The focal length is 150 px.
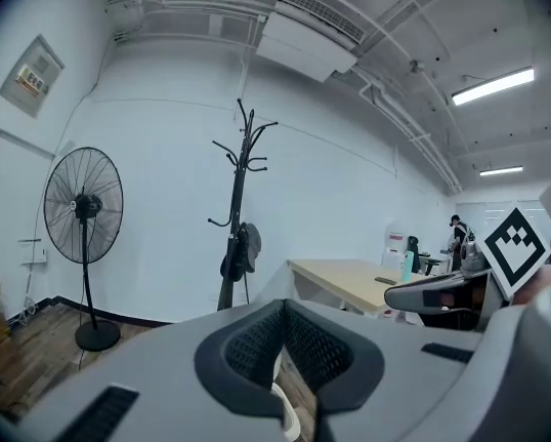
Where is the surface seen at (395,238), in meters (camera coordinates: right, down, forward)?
(1.821, 0.262, 1.978)

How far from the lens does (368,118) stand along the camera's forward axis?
2.067m

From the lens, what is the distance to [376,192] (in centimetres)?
206.5

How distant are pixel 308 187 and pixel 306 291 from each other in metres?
1.174

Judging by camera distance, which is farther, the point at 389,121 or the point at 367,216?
the point at 389,121

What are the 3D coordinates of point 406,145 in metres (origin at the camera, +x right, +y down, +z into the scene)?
(2.755, -1.638, 2.500)

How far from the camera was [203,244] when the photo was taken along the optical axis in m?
1.293

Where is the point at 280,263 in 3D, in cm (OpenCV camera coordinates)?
(4.5, 42.5, 153.3)

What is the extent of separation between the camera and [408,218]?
242.4 centimetres

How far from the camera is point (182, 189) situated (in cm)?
123.2

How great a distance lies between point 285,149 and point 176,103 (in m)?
1.202

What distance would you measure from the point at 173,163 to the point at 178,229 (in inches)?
22.69

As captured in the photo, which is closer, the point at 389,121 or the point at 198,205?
the point at 198,205

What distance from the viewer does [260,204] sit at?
1.471 m

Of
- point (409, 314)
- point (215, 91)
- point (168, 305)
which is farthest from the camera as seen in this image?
point (409, 314)

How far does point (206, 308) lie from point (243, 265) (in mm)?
841

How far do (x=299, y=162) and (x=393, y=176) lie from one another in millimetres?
1923

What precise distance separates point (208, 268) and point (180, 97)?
1.667 metres

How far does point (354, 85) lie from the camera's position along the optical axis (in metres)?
1.765

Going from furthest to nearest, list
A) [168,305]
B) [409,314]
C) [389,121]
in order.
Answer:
1. [389,121]
2. [409,314]
3. [168,305]

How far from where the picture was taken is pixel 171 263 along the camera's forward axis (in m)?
1.196

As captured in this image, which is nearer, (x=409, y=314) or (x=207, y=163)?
(x=207, y=163)

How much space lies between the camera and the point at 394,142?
2.334 m
